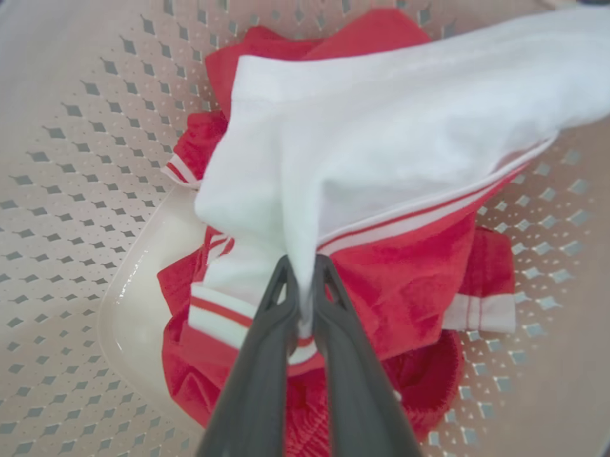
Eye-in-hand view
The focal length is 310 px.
From the lens, the surface at 138,35 is about 15.3 centimeters away.
From the lens, the basket at 20,191 is about 14.9 centimeters away.
From the lens, the surface at 27,343 is about 18.4 centimeters away.
From the lens, the surface at 121,113 is about 17.3 centimeters away.
From the lens, the surface at 502,256 is about 14.5 centimeters away.
From the lens, the surface at 46,267 is about 18.5 centimeters away.
The distance from the camera to the surface at 115,407 comes out to 21.2 centimeters.
The estimated depth of the surface at 14,309 from the camera is 17.4 centimeters.
